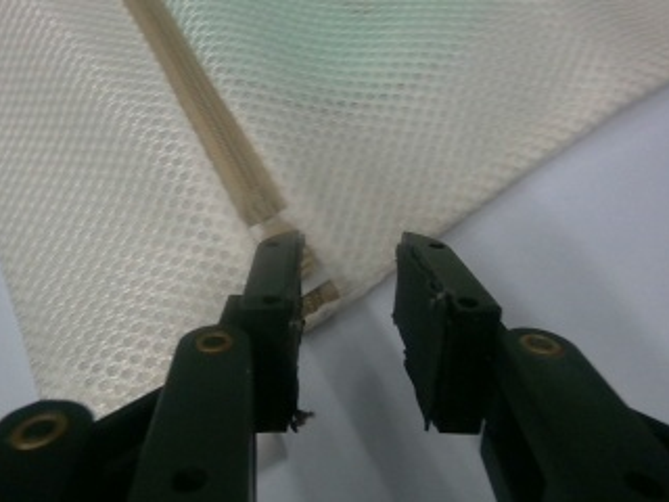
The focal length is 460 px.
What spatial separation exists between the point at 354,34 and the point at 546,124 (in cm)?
7.8

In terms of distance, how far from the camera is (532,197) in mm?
162

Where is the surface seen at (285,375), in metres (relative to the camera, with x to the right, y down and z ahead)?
(-0.009, 0.021, 0.077)

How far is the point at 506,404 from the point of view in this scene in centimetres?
7.1

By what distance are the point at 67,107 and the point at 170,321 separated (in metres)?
0.099

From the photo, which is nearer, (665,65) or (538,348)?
(538,348)

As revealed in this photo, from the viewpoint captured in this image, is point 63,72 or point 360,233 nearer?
point 360,233

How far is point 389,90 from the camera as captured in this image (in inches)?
6.44

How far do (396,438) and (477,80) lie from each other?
12.6 centimetres

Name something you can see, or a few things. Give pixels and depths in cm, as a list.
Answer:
- zipper [208, 118]: 15.4 cm

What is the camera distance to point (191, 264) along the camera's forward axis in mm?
126

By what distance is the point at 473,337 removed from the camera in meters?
0.077

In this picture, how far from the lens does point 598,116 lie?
0.547 feet

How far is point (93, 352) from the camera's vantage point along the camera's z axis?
11.4cm

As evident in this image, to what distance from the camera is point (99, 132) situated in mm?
155

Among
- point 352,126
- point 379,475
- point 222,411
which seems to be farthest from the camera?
point 352,126

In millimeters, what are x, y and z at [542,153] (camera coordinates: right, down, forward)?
(71, -34, 161)

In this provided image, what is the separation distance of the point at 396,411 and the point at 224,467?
0.096 m
